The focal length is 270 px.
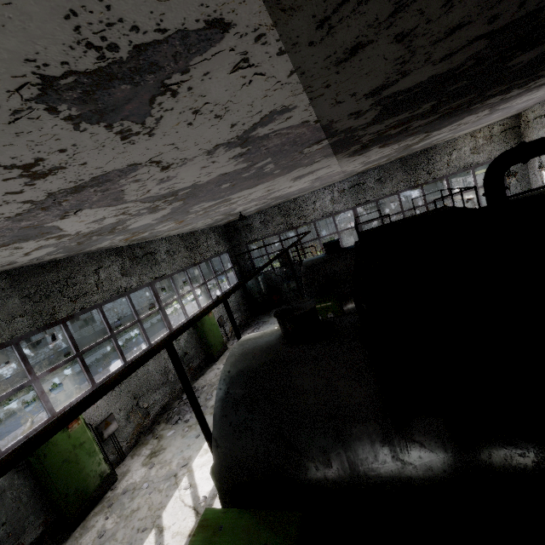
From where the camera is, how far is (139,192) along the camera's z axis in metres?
4.62

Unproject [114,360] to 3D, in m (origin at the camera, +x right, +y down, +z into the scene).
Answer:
(-12.35, 6.89, 21.30)

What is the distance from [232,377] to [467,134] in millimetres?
18041

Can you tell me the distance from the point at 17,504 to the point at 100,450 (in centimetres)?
201

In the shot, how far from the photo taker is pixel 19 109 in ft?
5.98

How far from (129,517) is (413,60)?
35.3 ft

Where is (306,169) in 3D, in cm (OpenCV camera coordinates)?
(104, -316, 839)

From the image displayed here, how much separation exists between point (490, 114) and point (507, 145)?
5.77m

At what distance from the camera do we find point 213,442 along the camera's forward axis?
13.0 feet

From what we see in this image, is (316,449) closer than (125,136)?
No

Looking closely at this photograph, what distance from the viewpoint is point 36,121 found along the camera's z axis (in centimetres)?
200

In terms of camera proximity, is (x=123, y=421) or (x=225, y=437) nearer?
(x=225, y=437)

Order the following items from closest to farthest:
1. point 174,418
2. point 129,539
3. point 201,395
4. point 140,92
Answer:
point 140,92, point 129,539, point 174,418, point 201,395

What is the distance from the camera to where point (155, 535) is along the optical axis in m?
6.15

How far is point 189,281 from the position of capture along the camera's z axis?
582 inches

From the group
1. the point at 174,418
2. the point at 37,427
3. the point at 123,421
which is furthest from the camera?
the point at 174,418

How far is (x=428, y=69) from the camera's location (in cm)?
368

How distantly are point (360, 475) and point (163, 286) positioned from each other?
205 ft

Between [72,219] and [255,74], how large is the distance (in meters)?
4.28

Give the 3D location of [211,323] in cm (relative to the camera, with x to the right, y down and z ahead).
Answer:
(-329, 274, 1474)

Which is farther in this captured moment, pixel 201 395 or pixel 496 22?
pixel 201 395

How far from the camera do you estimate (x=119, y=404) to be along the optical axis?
31.0ft

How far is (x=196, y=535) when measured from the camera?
327 centimetres
